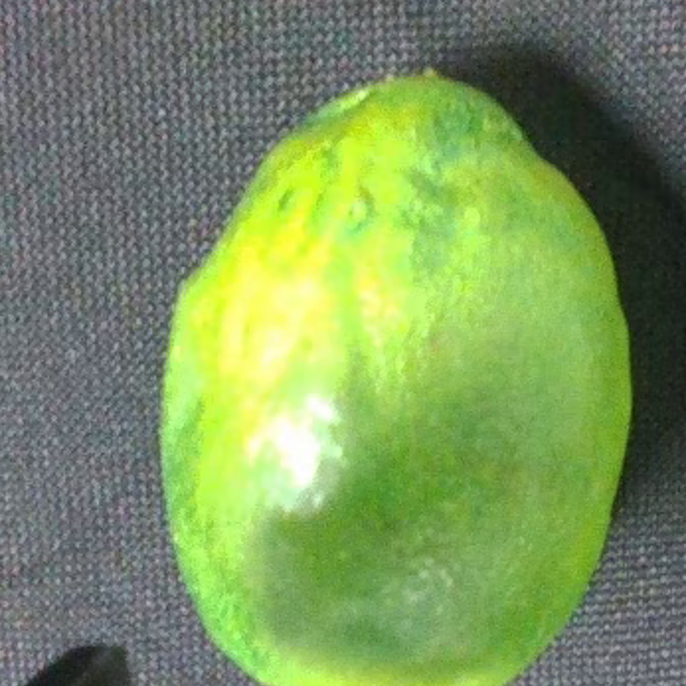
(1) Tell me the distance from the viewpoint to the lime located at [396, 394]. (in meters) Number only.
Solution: 0.138
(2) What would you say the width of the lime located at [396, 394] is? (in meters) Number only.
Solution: 0.062
